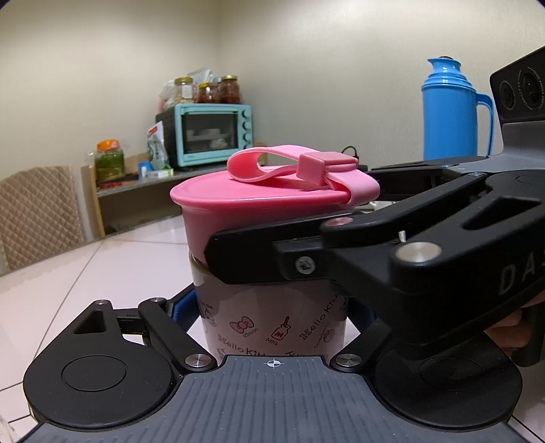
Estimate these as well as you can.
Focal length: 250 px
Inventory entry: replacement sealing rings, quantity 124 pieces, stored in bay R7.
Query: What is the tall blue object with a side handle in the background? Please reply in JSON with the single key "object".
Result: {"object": "thermos jug"}
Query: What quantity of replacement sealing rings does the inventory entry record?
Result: The inventory entry records 124 pieces.
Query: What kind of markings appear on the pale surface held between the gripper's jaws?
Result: It bears small printed drawings, including a butterfly, along with some lettering.
Query: Estimate the camera's range to the wide pink cap at (x=245, y=211). (Unit: mm)
Result: 83 millimetres
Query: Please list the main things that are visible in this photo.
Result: The photo shows a black gripper, a pale container with a pink lid, a blue thermos jug, several jars, a teal-fronted appliance, a light tabletop and part of a hand.
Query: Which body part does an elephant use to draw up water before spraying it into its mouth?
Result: An elephant uses its trunk to draw up water.
